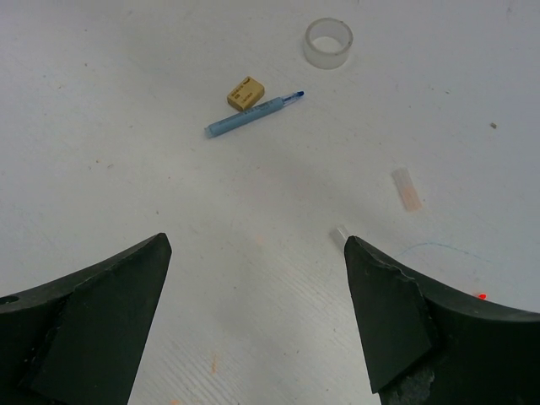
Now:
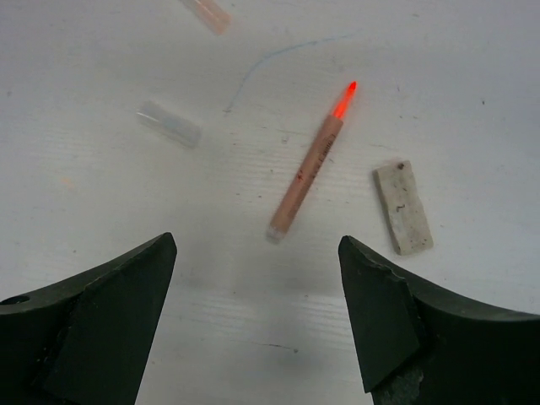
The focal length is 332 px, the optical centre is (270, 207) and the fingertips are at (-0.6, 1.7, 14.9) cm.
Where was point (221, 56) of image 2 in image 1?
[402, 225]
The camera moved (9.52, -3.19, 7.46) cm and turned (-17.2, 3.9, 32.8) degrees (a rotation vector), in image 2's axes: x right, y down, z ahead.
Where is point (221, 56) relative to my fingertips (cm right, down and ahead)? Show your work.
Same point in image 1: (402, 225)
Lens distortion: small
Corrected for the turn = (402, 225) rotated by (17.2, -3.9, -32.8) degrees = (344, 58)
Disparity in x = 344 - 221 = 123 px
Pixels from centre = 344 - 270 = 74 px
Depth = (focal length * move right - pixels from centre * move ahead) / disparity = (332 * 9.52 - 74 * 7.46) / 123 = (3160.64 - 552.04) / 123 = 2608.6 / 123 = 21.2 cm
Right of the camera ~ -3.1 cm
Down from the camera ~ -9.8 cm
Offset = (right, down, depth) - fingertips = (-3.1, -9.8, 21.2) - (-0.6, 1.7, 14.9) = (-2.5, -11.5, 6.3) cm
Between the fingers? no
